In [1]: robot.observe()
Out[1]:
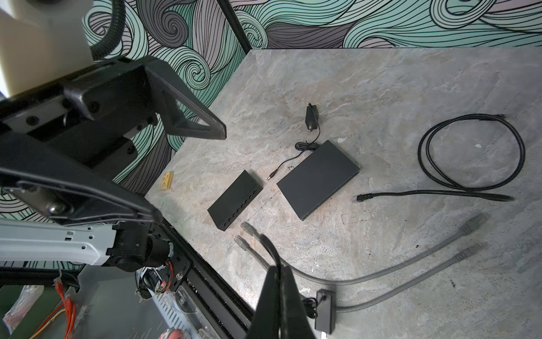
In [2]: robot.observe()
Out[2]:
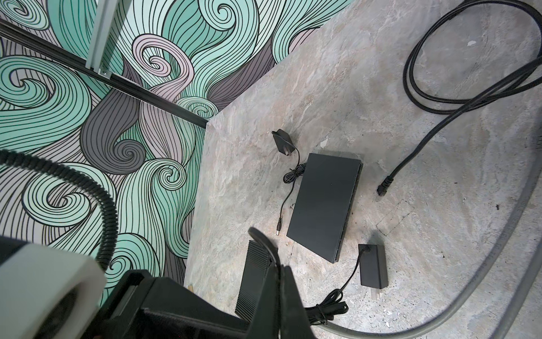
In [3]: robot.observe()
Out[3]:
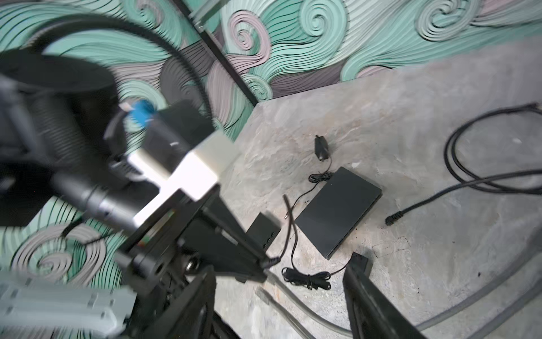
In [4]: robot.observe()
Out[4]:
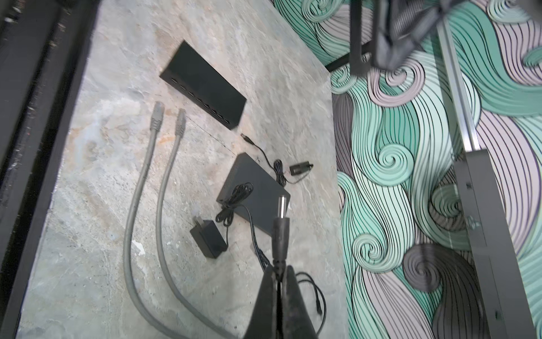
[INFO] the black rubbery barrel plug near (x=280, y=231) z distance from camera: 94 mm.
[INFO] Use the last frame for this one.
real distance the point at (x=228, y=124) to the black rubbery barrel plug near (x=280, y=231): 309 mm.
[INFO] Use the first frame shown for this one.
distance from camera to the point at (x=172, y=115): 182 mm.
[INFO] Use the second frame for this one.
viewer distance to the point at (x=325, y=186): 338 mm.
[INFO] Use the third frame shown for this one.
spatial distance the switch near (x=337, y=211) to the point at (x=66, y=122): 377 mm.
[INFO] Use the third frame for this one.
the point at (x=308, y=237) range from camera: 382 mm.
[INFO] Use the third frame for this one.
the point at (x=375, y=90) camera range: 539 mm.
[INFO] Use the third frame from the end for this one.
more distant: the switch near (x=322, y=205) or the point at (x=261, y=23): The point at (x=261, y=23).
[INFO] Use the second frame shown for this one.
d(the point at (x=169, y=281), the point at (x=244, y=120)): 555 mm.
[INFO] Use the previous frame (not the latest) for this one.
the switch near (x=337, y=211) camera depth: 379 mm.
